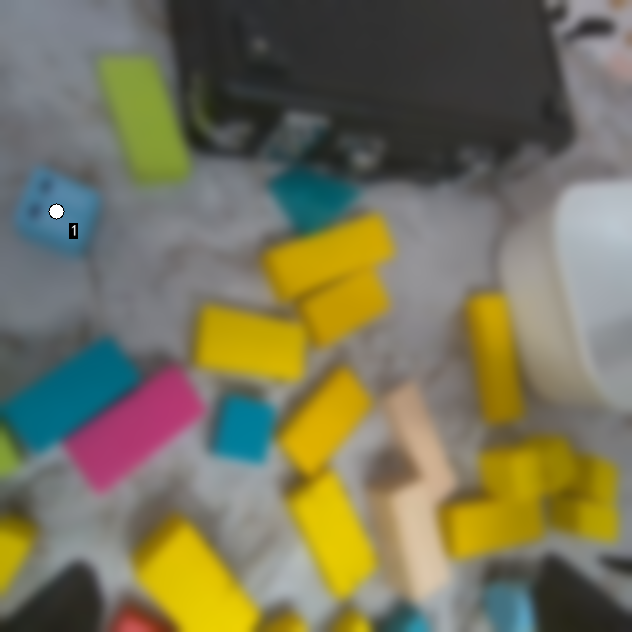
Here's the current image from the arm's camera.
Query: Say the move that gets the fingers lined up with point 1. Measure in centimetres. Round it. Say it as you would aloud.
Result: left: twelve centimetres / up: four centimetres
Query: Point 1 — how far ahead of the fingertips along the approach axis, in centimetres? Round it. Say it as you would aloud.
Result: fourteen centimetres
